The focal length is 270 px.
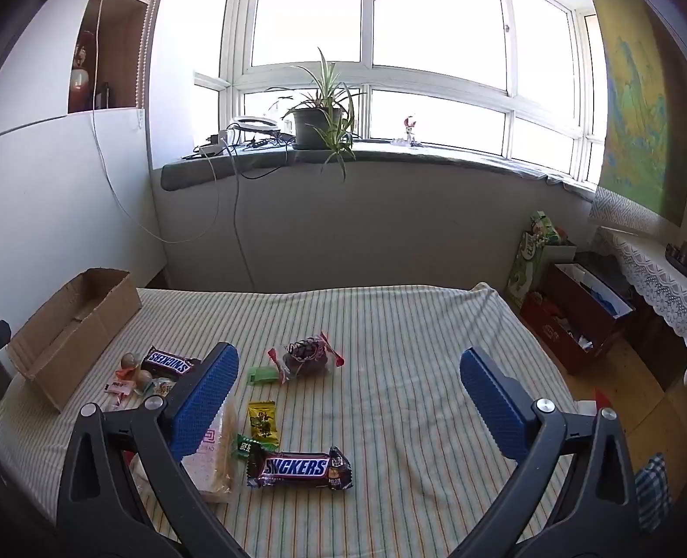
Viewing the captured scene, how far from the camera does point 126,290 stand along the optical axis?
1.039 ft

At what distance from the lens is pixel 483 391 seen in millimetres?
81

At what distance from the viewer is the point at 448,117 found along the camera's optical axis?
119.8 centimetres

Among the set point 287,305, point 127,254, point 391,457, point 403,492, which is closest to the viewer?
point 403,492

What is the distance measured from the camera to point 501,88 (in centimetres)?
108.9

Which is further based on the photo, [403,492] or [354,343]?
[354,343]

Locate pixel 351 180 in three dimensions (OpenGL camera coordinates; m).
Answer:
(0.021, 0.250, -0.649)

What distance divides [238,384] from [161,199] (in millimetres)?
678

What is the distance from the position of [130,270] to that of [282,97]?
3.663ft

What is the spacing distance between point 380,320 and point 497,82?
1650 millimetres

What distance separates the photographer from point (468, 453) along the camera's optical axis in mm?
185

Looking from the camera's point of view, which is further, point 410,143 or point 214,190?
point 410,143

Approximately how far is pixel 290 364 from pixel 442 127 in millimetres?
1459

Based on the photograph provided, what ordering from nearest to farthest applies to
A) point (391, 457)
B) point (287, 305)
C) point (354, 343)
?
point (391, 457)
point (354, 343)
point (287, 305)

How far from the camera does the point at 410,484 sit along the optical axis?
0.167m

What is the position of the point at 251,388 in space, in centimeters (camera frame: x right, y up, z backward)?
(-9.8, -11.7, -25.7)

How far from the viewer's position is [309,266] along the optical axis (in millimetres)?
753

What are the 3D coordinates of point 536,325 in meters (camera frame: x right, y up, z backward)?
(0.592, -0.149, -0.662)

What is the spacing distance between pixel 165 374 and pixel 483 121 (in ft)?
5.633

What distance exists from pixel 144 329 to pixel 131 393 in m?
0.121

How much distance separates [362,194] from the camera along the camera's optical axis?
2.190 ft

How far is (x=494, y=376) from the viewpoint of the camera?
7.8 cm

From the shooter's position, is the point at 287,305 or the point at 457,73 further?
the point at 457,73
